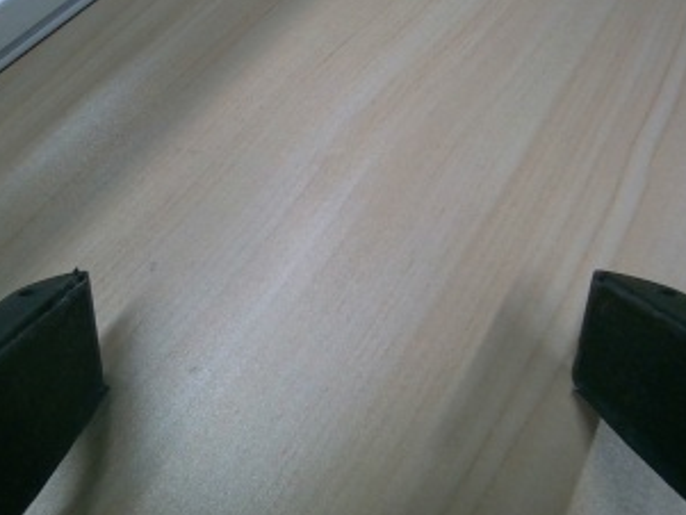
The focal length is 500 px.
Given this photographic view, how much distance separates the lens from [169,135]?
0.445 feet

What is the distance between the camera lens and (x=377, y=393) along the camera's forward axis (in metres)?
0.111

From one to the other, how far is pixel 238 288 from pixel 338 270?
25mm

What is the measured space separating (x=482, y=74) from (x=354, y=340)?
9.4 centimetres

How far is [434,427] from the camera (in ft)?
0.358

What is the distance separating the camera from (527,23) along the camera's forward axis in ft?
0.550

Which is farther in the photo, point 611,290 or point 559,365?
point 559,365

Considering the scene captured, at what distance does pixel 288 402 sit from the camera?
10.8cm

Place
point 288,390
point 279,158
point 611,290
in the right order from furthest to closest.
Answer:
1. point 279,158
2. point 288,390
3. point 611,290

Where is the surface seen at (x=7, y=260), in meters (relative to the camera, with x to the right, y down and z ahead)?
(-0.080, 0.001, 0.110)

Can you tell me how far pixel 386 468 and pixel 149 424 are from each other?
0.051 metres

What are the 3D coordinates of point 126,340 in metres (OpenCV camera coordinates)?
(-0.050, 0.019, 0.110)

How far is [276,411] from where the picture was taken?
10.7 cm

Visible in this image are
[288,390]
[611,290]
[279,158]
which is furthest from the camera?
[279,158]

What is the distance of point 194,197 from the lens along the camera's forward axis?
0.128 metres

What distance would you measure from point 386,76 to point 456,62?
0.023 meters

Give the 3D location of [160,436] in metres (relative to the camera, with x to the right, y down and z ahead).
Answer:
(-0.039, 0.038, 0.102)

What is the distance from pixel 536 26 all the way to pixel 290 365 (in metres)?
0.136

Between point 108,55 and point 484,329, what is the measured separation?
13.5 centimetres

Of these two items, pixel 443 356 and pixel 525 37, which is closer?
pixel 443 356

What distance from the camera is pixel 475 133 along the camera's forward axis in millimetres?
146

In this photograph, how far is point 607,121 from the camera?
0.152 meters

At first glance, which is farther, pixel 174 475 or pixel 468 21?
pixel 468 21
